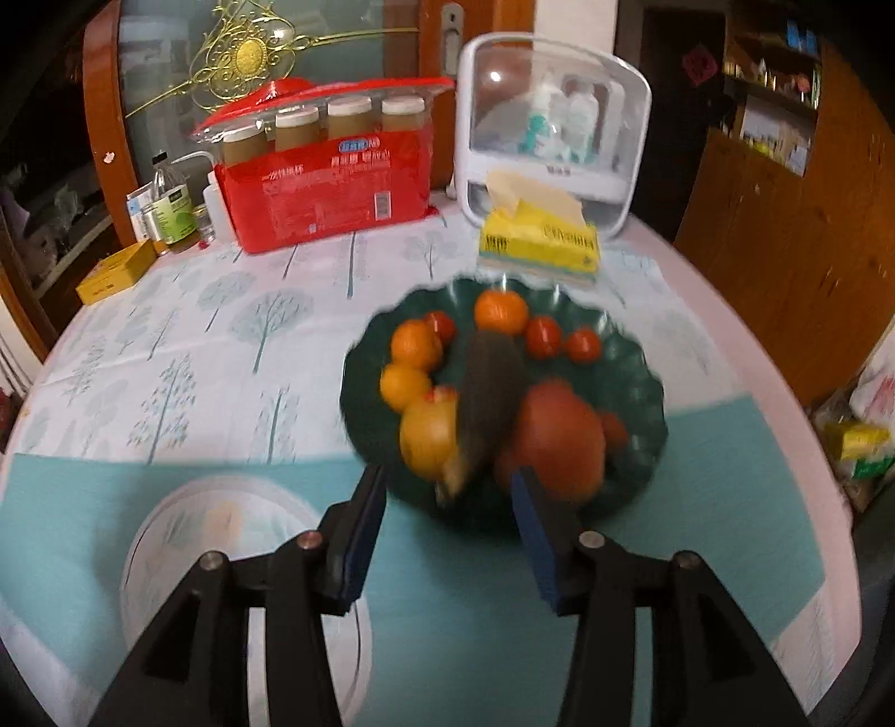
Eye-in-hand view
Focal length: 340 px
- The yellow-orange round fruit at 414,341 width?
- The span of the yellow-orange round fruit at 414,341 from edge to edge is 39 mm.
- I'd like to know which is nearer the camera: the yellow-orange round fruit at 414,341 or the white appliance.
- Between the white appliance and the yellow-orange round fruit at 414,341, the nearer to the camera turns out to be the yellow-orange round fruit.
